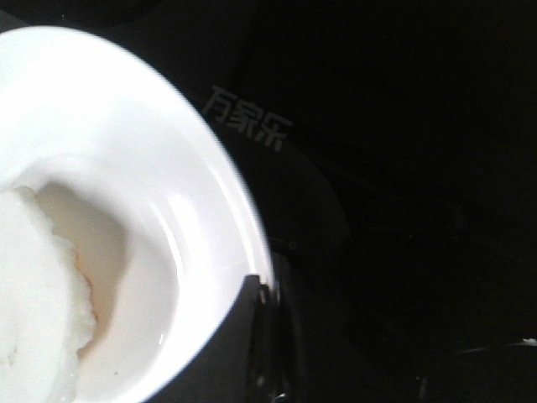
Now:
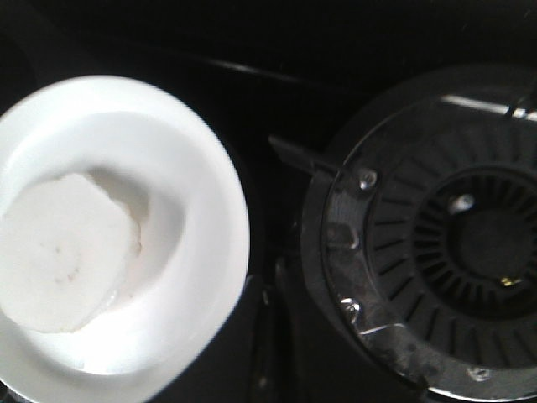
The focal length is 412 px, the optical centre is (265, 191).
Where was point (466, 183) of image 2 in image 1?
out of view
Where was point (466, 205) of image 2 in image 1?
out of view
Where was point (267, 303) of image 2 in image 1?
on the gripper
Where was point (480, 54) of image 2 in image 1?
out of view
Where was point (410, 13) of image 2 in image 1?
out of view
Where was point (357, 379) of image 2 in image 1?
on the gripper
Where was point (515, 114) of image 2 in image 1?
out of view
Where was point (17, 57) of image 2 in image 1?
out of view
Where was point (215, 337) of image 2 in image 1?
on the gripper
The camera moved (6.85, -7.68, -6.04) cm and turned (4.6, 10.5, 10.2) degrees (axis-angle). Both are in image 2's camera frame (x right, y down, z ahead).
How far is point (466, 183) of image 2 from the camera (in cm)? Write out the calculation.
Match in image 1: out of view, so can't triangulate
Depth by eye ≈ 18.9 cm
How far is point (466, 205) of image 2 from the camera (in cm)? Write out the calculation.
Match in image 1: out of view, so can't triangulate
Depth by eye ≈ 18.9 cm
